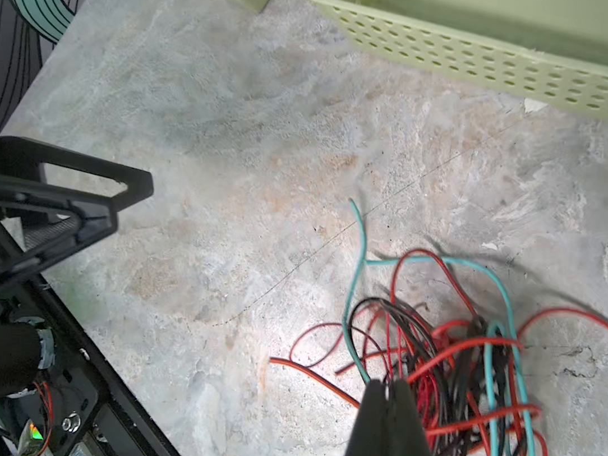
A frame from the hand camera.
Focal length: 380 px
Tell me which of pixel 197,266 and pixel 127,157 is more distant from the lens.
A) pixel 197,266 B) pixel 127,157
B
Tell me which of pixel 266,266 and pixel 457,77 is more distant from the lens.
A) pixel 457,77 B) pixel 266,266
B
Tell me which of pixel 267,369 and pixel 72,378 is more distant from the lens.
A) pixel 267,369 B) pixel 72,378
B
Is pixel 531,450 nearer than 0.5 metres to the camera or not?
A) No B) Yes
B
